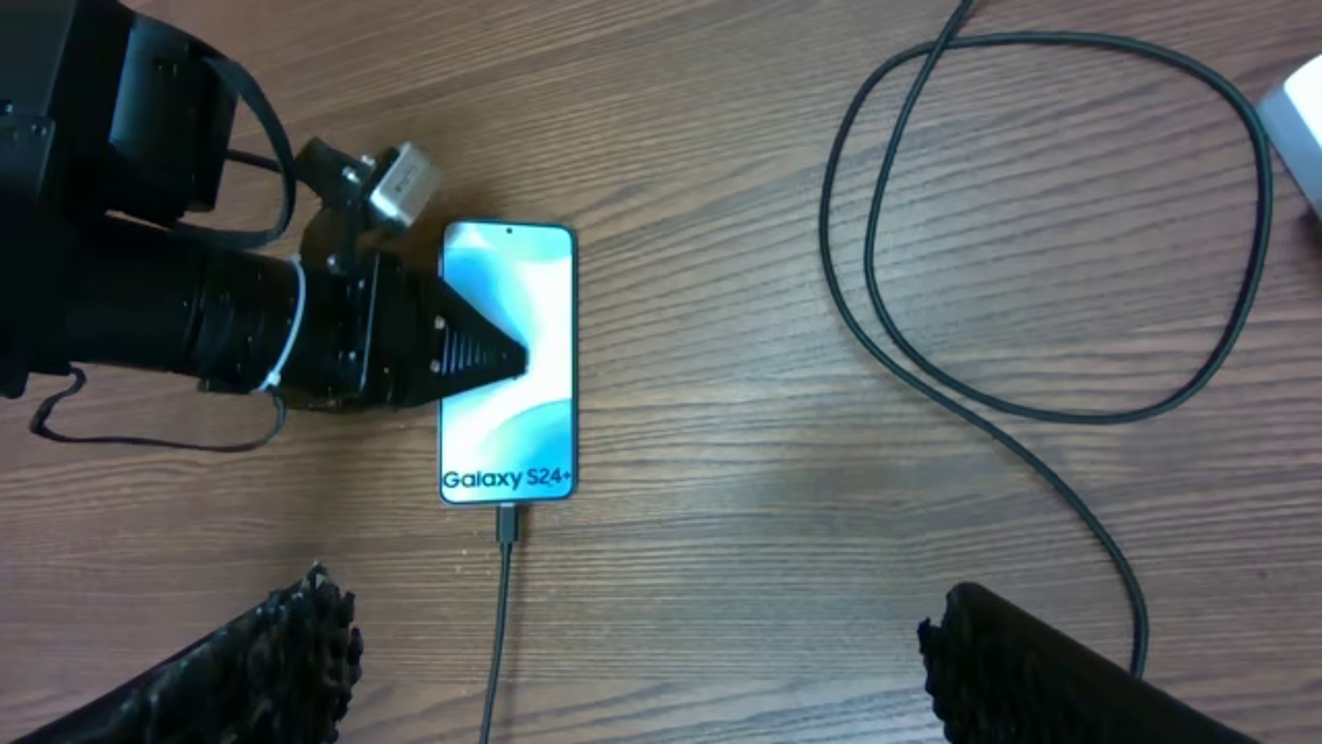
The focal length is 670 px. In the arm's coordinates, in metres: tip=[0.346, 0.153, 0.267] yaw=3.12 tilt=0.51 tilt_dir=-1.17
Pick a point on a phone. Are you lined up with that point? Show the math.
Phone: at (507, 451)
Where the gripper would land: (773, 451)
Offset right in the picture ≈ -0.143 m
Offset up in the picture ≈ -0.001 m
Picture right, in the arm's axes = (cos(yaw), sin(yaw)) = (cos(3.12), sin(3.12)) = (-1.000, 0.022)
Picture up, in the arm's axes = (-sin(yaw), cos(yaw)) = (-0.022, -1.000)
Move = offset right × picture right + offset up × picture up = -0.143 × (-1.000, 0.022) + (-0.001) × (-0.022, -1.000) = (0.143, -0.002) m
Target = tip + move = (0.346, 0.153) + (0.143, -0.002) = (0.489, 0.151) m
Distance to move = √(0.143² + (-0.002)²) = 0.143 m
Lined up (within 0.02 m)? 0.143 ≥ 0.02, so no
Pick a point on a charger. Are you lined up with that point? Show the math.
Charger: at (1287, 106)
Where the gripper would land: (773, 451)
Offset right in the picture ≈ 0.226 m
Offset up in the picture ≈ 0.158 m
Picture right, in the arm's axes = (cos(yaw), sin(yaw)) = (cos(3.12), sin(3.12)) = (-1.000, 0.022)
Picture up, in the arm's axes = (-sin(yaw), cos(yaw)) = (-0.022, -1.000)
Move = offset right × picture right + offset up × picture up = 0.226 × (-1.000, 0.022) + 0.158 × (-0.022, -1.000) = (-0.229, -0.153) m
Target = tip + move = (0.346, 0.153) + (-0.229, -0.153) = (0.117, 0.000) m
Distance to move = √((-0.229)² + (-0.153)²) = 0.275 m
Lined up (within 0.02 m)? 0.275 ≥ 0.02, so no
